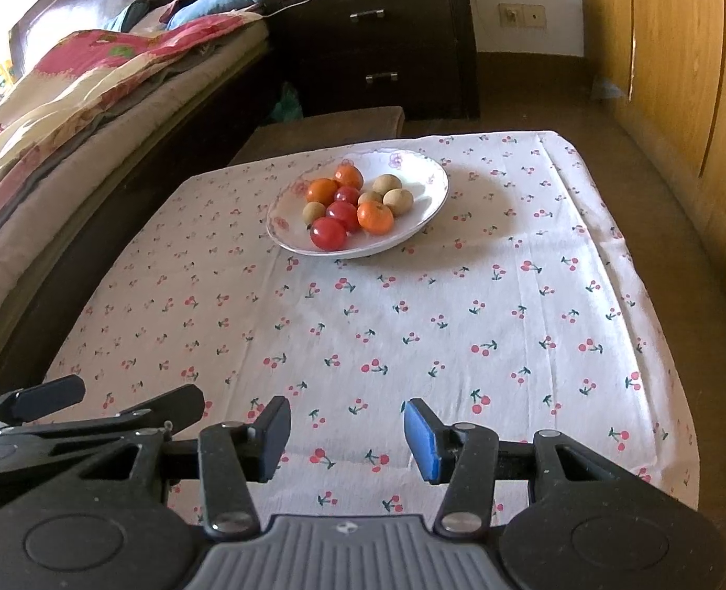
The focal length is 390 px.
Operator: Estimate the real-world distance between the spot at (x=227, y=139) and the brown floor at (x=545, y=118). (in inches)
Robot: 36.9 inches
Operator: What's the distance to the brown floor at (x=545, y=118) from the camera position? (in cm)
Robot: 104.4 centimeters
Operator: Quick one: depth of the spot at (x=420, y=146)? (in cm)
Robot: 47.8 centimeters
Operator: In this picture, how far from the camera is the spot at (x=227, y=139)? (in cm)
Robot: 77.2 centimeters
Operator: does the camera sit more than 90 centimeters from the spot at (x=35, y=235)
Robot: no
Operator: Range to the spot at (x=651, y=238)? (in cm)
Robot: 67.3 centimeters
